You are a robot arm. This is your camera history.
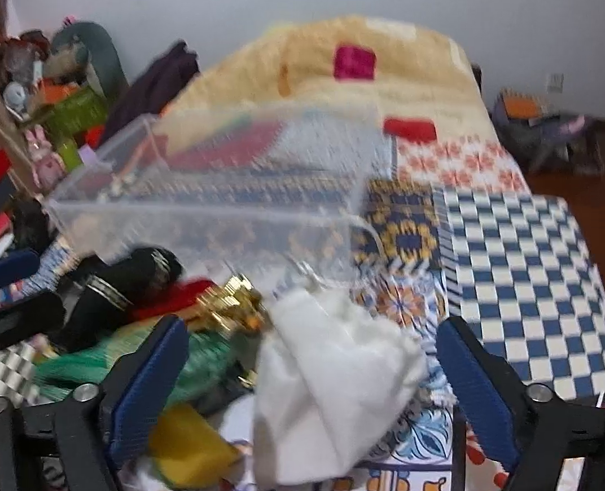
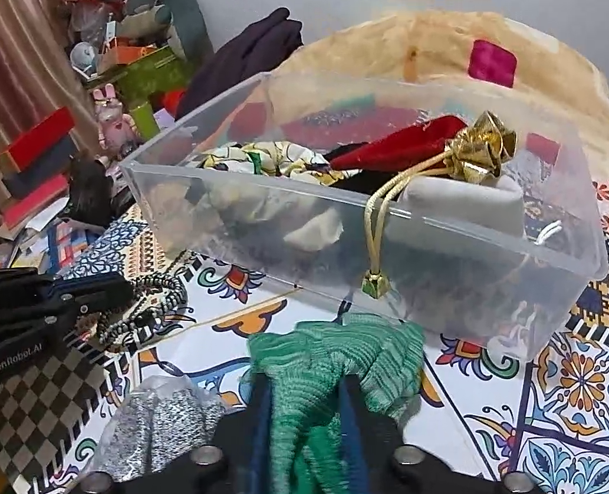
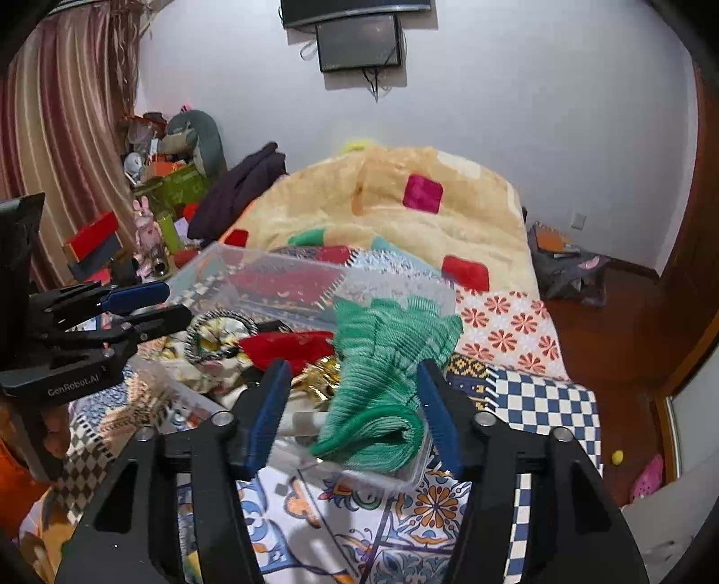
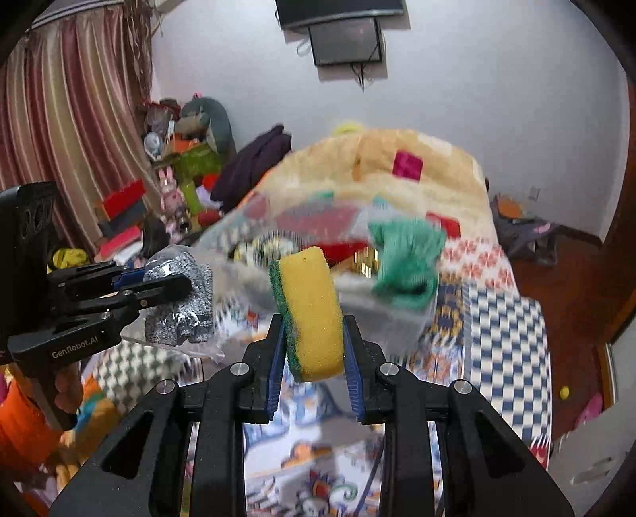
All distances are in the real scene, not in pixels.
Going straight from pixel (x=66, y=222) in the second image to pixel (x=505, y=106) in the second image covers eighty centimetres.
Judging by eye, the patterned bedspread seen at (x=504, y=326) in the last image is twenty-two centimetres from the camera.
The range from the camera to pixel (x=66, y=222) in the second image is sixty-seven centimetres.
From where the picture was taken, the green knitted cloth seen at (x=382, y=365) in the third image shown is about thirteen centimetres away.
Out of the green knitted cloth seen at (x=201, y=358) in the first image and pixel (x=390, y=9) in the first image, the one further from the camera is pixel (x=390, y=9) in the first image.
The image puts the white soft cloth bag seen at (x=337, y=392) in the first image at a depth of fourteen centimetres.
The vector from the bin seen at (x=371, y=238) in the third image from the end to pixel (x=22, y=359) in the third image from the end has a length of seventeen centimetres.
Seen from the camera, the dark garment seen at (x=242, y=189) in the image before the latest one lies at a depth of seventy-six centimetres.
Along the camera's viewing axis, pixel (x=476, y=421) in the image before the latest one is seven centimetres out.
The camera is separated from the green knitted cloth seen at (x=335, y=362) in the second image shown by twelve centimetres.
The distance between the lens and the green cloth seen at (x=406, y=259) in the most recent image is nineteen centimetres.
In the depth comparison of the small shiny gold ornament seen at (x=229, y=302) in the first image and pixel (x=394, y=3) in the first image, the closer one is the small shiny gold ornament seen at (x=229, y=302) in the first image.
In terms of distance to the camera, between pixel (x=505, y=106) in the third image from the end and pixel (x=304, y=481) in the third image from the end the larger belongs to pixel (x=505, y=106) in the third image from the end.
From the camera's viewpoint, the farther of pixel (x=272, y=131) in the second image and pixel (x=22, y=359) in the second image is pixel (x=272, y=131) in the second image.
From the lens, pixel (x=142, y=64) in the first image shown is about one hundred fifty-four centimetres away.
